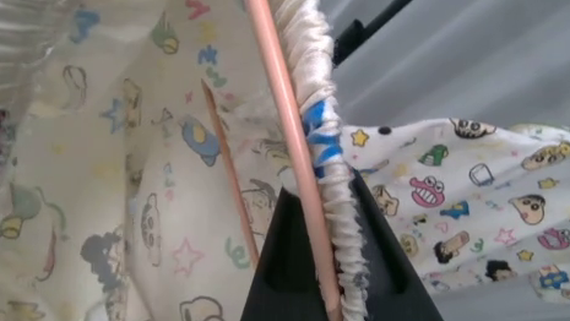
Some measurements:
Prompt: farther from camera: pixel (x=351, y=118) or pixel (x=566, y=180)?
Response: pixel (x=351, y=118)

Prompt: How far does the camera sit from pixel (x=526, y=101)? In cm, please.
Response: Estimated at 106.0 centimeters.

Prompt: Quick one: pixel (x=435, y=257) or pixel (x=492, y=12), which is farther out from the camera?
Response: My answer is pixel (x=492, y=12).

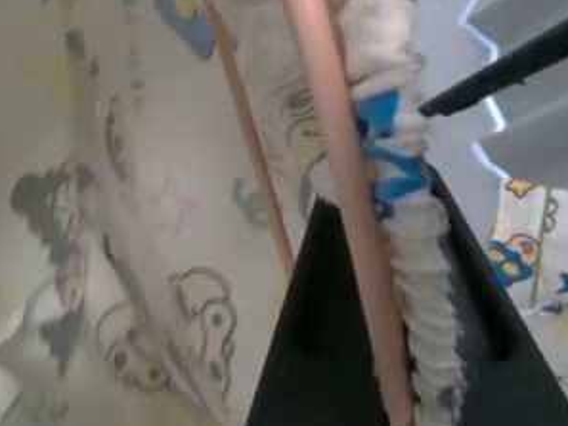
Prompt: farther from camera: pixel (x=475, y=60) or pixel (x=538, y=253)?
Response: pixel (x=475, y=60)

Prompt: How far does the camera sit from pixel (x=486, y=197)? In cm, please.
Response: Estimated at 148.5 centimeters.

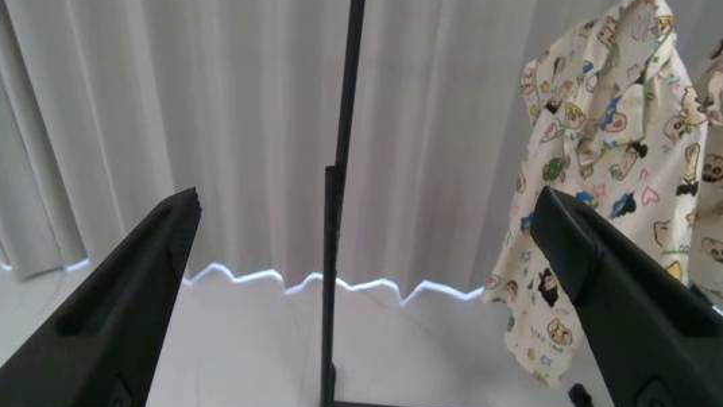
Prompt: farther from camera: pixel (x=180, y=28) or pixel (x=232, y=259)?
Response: pixel (x=232, y=259)

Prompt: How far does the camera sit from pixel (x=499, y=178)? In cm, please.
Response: Estimated at 138.4 centimeters.

